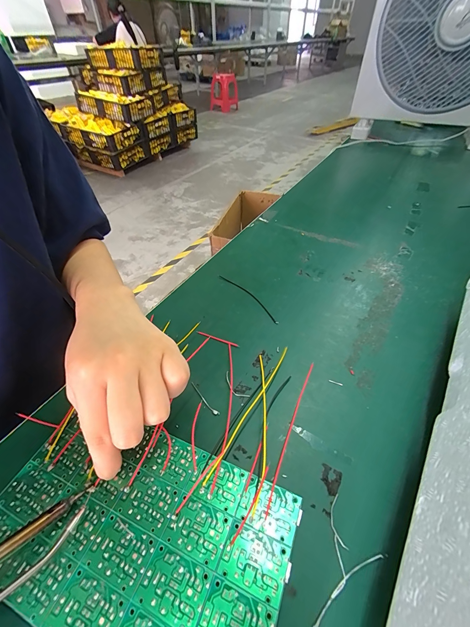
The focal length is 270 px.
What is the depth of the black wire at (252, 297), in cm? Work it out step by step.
Endpoints: (220, 275), (278, 323)
True span: about 8.8 cm
Span in the image = sqrt((278 - 220)^2 + (323 - 275)^2) = 75 px
Distance from the camera = focal length * true span / span in the image = 270 * 8.8 / 75 = 31.7 cm
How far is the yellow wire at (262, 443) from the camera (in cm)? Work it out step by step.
Endpoints: (262, 355), (254, 513)
True span: about 12.0 cm
Span in the image = sqrt((262 - 254)^2 + (513 - 355)^2) = 158 px
Distance from the camera = focal length * true span / span in the image = 270 * 12.0 / 158 = 20.5 cm
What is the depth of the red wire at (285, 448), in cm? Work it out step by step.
Endpoints: (311, 365), (265, 513)
True span: about 11.8 cm
Span in the image = sqrt((311 - 265)^2 + (513 - 365)^2) = 155 px
Distance from the camera = focal length * true span / span in the image = 270 * 11.8 / 155 = 20.6 cm
